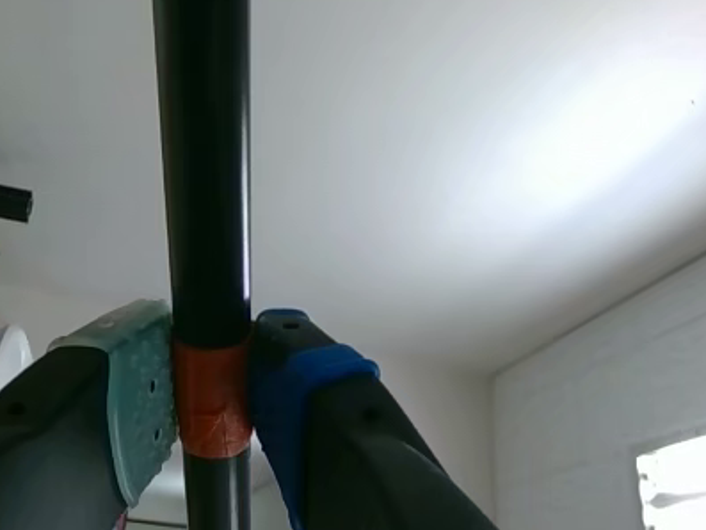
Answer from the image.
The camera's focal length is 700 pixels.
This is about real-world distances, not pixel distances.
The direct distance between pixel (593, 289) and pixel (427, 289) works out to 51 cm.
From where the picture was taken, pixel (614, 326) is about 231 cm away.
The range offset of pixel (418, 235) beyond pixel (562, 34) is 65 cm.
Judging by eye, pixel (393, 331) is 263 cm from the camera.
